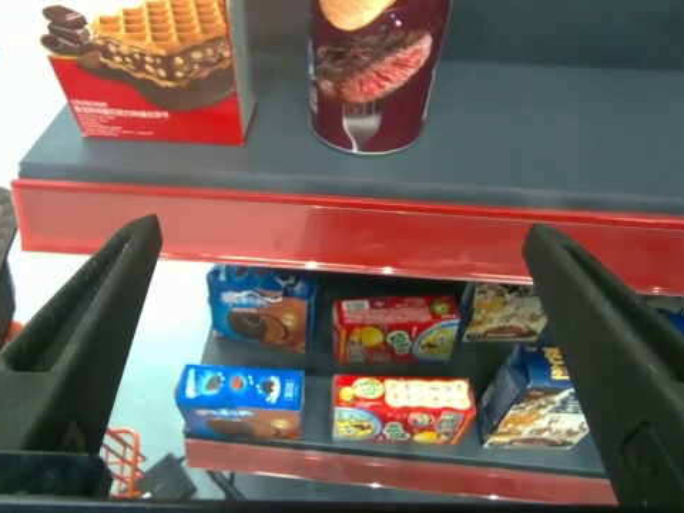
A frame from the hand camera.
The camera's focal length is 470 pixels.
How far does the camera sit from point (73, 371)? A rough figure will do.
8 cm.
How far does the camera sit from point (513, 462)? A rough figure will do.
50 cm.
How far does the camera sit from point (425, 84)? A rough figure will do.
22 cm.
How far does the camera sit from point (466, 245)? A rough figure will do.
24 cm.
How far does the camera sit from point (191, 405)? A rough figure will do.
47 cm.
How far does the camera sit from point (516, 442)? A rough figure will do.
50 cm.
